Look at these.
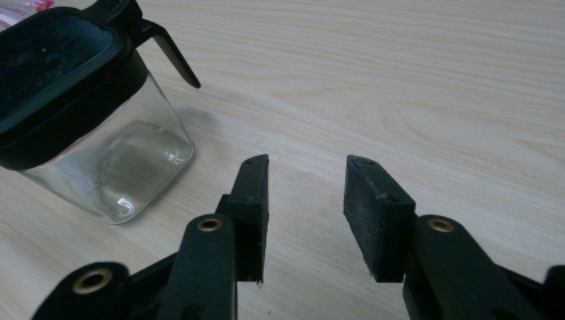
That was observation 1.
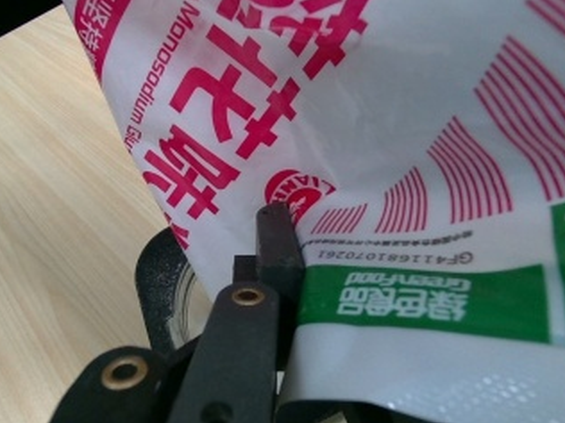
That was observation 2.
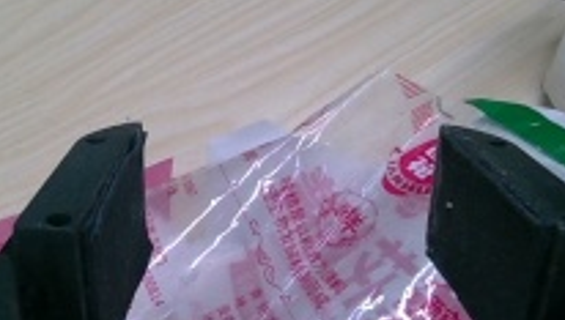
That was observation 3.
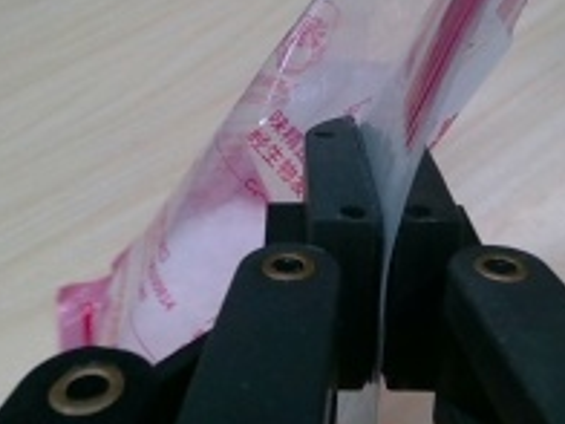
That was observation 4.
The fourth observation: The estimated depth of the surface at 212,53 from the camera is 32.1 cm.
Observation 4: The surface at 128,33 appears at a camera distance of 34.8 cm.
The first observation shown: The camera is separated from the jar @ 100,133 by 13.0 cm.
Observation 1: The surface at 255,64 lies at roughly 24.1 cm from the camera.
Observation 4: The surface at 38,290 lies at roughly 25.0 cm from the camera.
